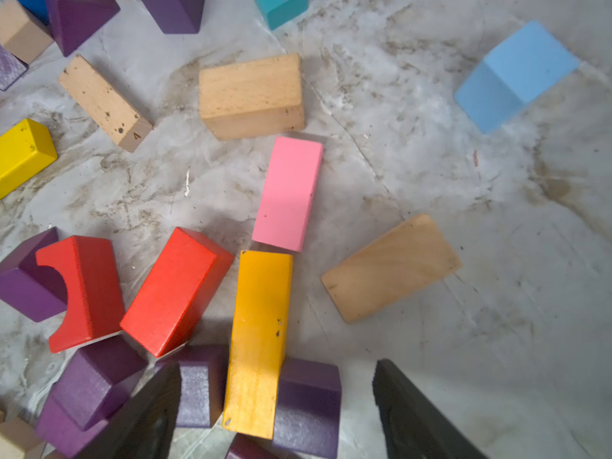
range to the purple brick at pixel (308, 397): 4.8in.
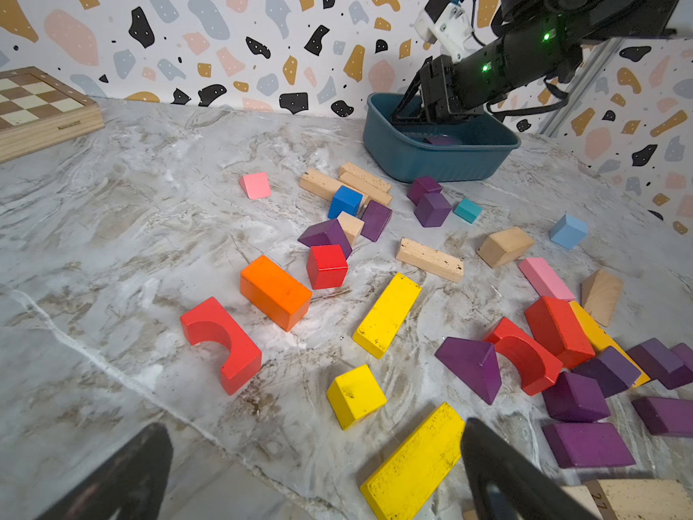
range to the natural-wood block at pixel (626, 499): 8.7in.
